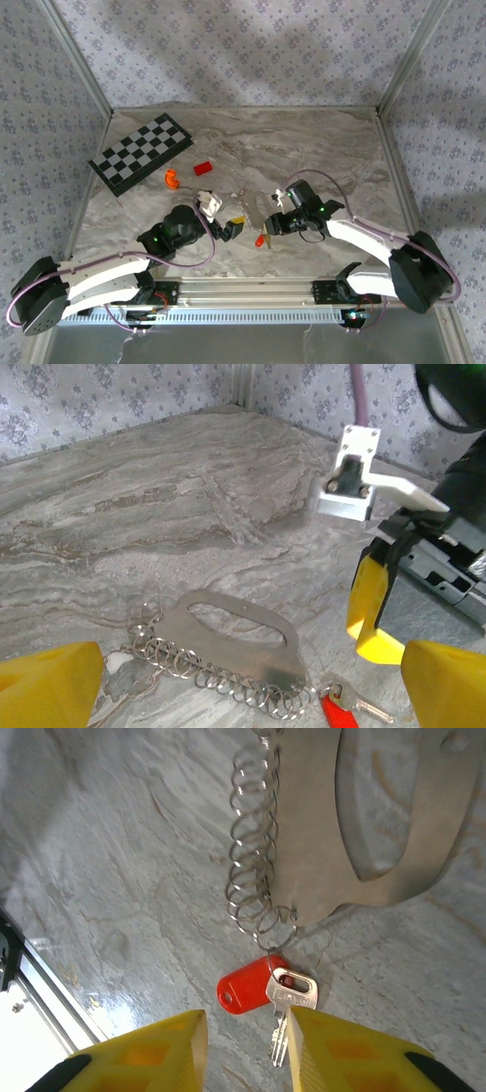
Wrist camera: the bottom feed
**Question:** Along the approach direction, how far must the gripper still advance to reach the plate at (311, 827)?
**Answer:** 7 cm

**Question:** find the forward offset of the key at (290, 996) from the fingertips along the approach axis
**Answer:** 4 cm

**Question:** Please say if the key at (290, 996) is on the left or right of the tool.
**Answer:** right

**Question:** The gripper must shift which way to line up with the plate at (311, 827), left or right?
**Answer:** right

